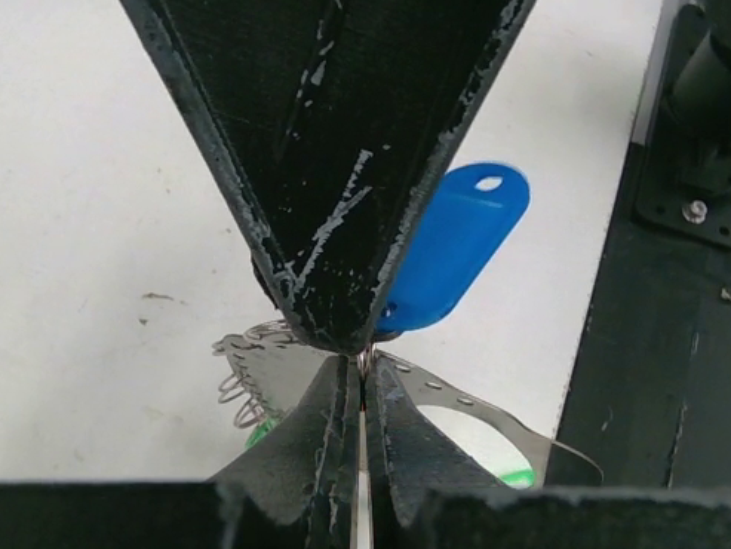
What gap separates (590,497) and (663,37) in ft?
1.68

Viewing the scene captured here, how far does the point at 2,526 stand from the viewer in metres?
0.03

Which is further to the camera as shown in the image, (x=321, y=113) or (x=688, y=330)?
(x=688, y=330)

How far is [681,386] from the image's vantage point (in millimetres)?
352

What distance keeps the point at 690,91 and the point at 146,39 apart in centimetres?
38.9

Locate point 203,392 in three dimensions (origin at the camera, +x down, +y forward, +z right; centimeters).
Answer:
(6.3, 34.4, -8.7)

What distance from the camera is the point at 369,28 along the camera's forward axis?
0.09 m

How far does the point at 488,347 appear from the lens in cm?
35.9

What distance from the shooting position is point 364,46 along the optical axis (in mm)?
95

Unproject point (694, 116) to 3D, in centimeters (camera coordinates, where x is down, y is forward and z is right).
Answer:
(-9.8, 40.0, 20.6)

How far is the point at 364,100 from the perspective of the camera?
0.323 feet

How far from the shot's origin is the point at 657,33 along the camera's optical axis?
466 mm

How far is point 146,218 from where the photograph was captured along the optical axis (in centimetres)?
39.0

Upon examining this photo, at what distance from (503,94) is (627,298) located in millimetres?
162

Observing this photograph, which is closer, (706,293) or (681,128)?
(706,293)

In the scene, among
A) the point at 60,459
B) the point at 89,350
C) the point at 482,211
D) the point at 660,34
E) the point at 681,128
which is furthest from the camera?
the point at 660,34

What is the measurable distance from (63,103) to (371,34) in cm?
39.5

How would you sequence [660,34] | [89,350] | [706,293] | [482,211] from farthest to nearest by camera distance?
[660,34] > [706,293] > [89,350] > [482,211]

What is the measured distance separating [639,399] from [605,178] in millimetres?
144

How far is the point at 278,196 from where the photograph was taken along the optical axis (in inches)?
4.12

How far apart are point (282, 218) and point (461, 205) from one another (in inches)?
1.67

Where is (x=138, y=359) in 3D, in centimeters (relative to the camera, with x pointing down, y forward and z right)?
(4.7, 35.1, -12.4)
